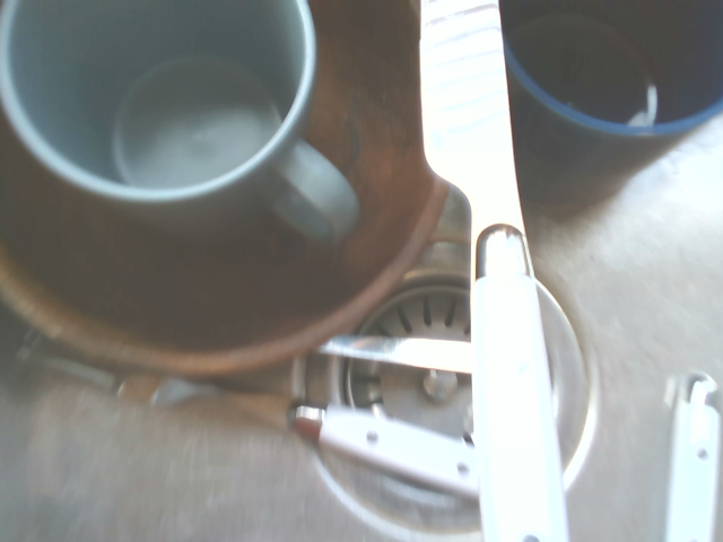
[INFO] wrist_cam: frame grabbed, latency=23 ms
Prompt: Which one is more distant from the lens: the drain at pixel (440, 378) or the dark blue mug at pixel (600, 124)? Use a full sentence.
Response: Of the drain at pixel (440, 378) and the dark blue mug at pixel (600, 124), the one sitting further away is the drain.

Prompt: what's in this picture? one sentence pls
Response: A sink with a brown bowl holding a grey-blue mug, a dark blue cup, and white-handled cutlery lying around and over the metal drain.

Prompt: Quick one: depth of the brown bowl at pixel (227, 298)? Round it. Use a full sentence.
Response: Seen from the camera, the brown bowl at pixel (227, 298) lies at a depth of 27 cm.

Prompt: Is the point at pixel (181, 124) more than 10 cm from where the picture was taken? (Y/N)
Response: Y

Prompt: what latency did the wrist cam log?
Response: 23 ms

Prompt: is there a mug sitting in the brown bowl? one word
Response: Yes

